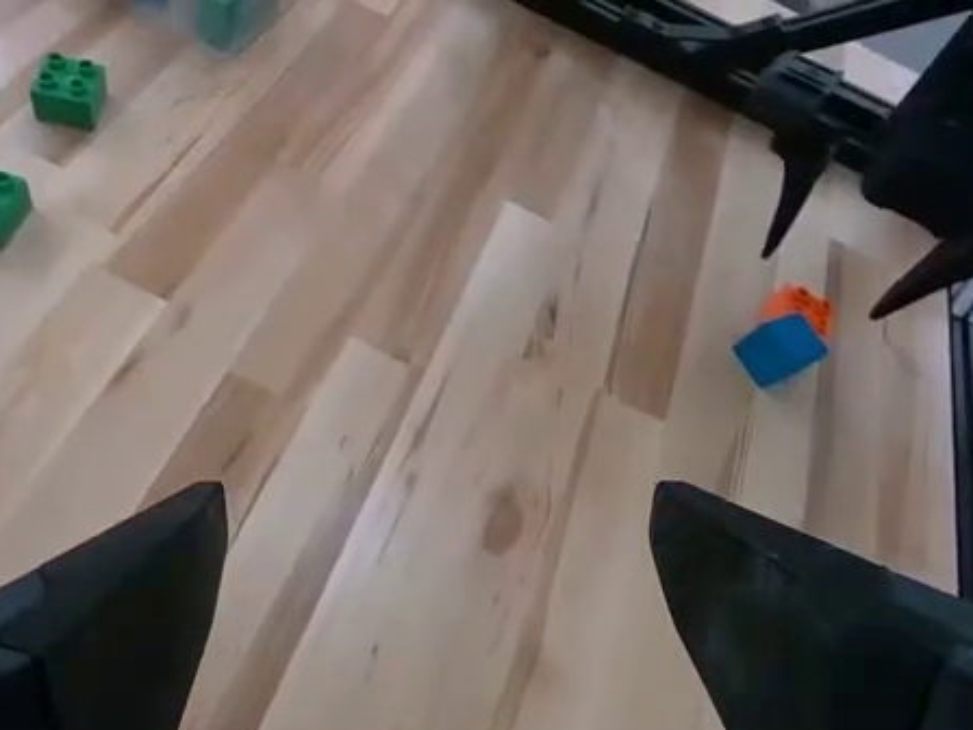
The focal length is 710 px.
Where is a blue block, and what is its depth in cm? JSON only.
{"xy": [776, 353], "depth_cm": 40.9}
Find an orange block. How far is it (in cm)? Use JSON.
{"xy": [791, 300], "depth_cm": 43.0}
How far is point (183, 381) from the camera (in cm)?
33.7
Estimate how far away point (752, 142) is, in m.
0.54
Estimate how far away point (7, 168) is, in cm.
37.0
